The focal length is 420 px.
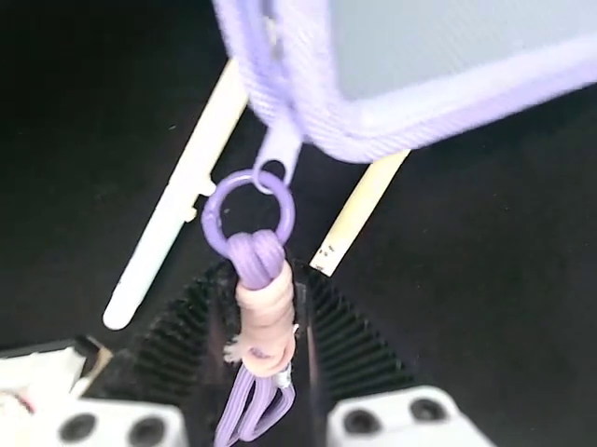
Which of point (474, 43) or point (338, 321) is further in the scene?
point (474, 43)

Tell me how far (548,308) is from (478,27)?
14.0 centimetres

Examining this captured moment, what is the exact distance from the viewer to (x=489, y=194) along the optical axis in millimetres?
188

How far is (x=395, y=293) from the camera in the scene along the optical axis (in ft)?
0.658

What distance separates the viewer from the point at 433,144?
7.03 inches

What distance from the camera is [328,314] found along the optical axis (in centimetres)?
10.8

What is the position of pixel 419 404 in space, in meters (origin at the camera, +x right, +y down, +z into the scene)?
(0.024, 0.035, 0.079)

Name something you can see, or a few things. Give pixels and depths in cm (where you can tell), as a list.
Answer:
- pale wooden stick (359, 209): 18.0 cm
- white pen (173, 223): 17.2 cm
- zip pull cord (261, 307)
- purple mesh pouch (438, 47)

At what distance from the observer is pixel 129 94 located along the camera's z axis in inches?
6.34

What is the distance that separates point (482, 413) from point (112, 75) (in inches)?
9.58

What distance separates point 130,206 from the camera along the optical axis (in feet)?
0.574

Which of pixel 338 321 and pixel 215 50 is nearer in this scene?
pixel 338 321

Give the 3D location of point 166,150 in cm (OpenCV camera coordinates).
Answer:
(-5.1, -2.8, 16.9)

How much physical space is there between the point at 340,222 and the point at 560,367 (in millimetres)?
150

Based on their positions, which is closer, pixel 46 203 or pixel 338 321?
pixel 338 321

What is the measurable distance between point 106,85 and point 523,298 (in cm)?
20.9

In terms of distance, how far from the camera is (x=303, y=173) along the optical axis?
17.7cm

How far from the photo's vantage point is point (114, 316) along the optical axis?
0.612ft
